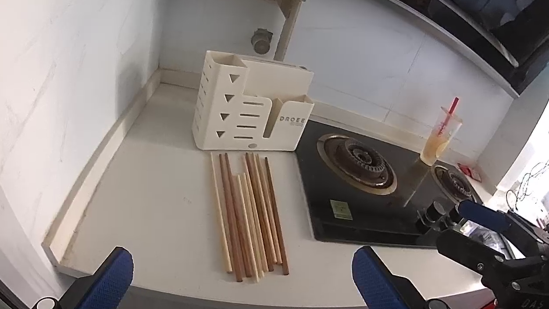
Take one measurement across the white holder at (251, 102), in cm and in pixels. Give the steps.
Physical size ~ 17.2 cm
Edge pixels: (247, 149), (261, 59)
Size in pixels = sqrt((261 - 247)**2 + (149 - 59)**2) = 91 px
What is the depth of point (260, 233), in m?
0.359
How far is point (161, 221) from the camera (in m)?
0.346
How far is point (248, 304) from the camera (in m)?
0.285
